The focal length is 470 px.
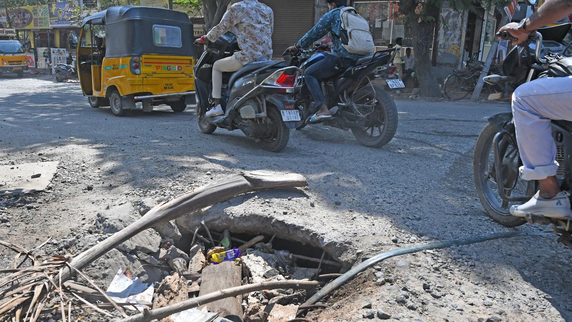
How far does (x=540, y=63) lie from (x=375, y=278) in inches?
59.7

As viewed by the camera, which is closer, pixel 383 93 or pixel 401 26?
pixel 383 93

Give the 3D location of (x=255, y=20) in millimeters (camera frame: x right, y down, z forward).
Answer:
(-381, -1737, 5789)

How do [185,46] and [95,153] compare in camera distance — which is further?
[185,46]

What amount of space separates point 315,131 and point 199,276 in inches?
168

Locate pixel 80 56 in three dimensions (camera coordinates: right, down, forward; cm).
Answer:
(-476, -242, 1084)

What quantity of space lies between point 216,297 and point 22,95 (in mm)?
13886

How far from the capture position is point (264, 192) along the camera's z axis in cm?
357

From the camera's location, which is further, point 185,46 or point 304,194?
point 185,46

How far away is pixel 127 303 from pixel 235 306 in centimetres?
55

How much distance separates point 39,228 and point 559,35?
11.9 feet

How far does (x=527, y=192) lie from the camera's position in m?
2.69

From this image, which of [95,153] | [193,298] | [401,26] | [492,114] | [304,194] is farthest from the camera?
[401,26]

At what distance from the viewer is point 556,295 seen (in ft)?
7.38

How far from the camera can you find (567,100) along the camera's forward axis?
225cm

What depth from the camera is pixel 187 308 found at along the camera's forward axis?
2.20m

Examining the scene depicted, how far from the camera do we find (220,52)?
6.24 m

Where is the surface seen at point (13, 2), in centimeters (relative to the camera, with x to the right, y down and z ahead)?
(-2114, -1232, 3625)

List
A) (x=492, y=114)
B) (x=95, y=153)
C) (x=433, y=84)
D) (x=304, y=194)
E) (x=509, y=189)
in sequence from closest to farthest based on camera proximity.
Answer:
(x=509, y=189) < (x=304, y=194) < (x=95, y=153) < (x=492, y=114) < (x=433, y=84)

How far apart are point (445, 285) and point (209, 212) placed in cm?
171

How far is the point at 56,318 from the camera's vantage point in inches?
91.3

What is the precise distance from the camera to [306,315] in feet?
7.98

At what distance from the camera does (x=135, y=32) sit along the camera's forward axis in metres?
9.05
